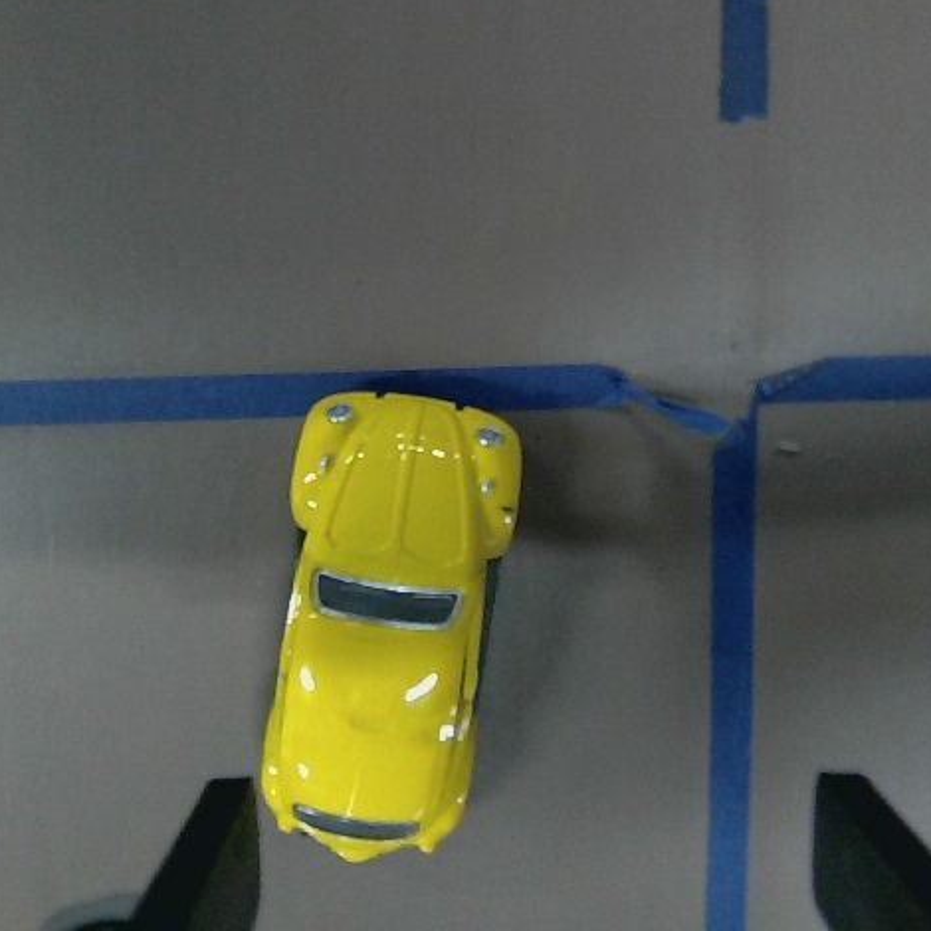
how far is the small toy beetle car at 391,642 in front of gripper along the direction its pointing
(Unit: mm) approximately 25 millimetres
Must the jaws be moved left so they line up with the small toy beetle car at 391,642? yes
